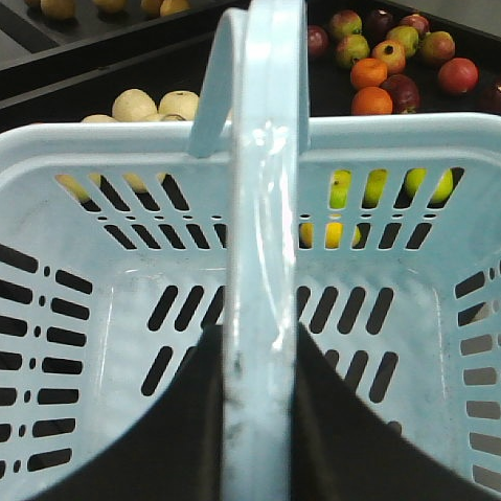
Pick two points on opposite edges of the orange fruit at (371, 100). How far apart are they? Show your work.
Physical size ≈ 6.8 cm
Endpoints: (353, 100), (391, 100)
Size in pixels = 391 - 353 = 38 px
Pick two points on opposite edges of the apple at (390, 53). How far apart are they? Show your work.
Physical size ≈ 8.4 cm
Endpoints: (380, 42), (404, 69)
Size in pixels = √((404 - 380)² + (69 - 42)²) = 36 px
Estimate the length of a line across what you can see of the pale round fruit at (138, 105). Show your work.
Physical size ≈ 7.0 cm
Endpoints: (112, 105), (156, 105)
Size in pixels = 156 - 112 = 44 px
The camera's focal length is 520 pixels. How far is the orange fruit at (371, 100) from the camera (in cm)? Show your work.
Distance = focal length · physical size / size in pixels = 520 · 6.8 / 38 = 93.1 cm
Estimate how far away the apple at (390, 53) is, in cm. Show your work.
Distance = focal length · physical size / size in pixels = 520 · 8.4 / 36 = 121.3 cm
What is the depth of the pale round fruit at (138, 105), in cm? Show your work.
Distance = focal length · physical size / size in pixels = 520 · 7.0 / 44 = 82.7 cm
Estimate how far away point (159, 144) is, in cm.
22.8
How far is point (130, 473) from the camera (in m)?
0.06
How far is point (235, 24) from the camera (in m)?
0.12
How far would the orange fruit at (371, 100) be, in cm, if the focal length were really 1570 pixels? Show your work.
Distance = focal length · physical size / size in pixels = 1570 · 6.8 / 38 = 280.9 cm
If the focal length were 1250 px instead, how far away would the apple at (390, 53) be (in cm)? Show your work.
Distance = focal length · physical size / size in pixels = 1250 · 8.4 / 36 = 291.7 cm
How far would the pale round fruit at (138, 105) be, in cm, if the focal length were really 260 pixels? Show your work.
Distance = focal length · physical size / size in pixels = 260 · 7.0 / 44 = 41.4 cm
